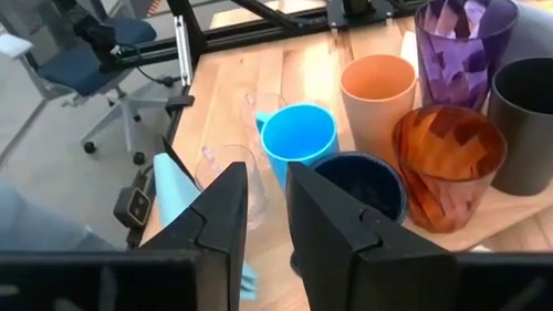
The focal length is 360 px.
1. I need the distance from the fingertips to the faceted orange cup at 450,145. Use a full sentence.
From the fingertips, the distance to the faceted orange cup at 450,145 comes to 32.5 centimetres.
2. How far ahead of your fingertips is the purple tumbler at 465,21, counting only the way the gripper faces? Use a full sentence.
Moving straight along its axis, the tool tip reaches the level of the purple tumbler after 32.0 centimetres.
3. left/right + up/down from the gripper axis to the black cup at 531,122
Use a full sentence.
The alignment correction needed for the black cup at 531,122 in the end effector's frame is 23.7 centimetres right and 5.6 centimetres down.
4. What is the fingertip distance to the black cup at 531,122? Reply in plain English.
Straight-line range from the fingertips to the black cup at 531,122: 30.5 centimetres.
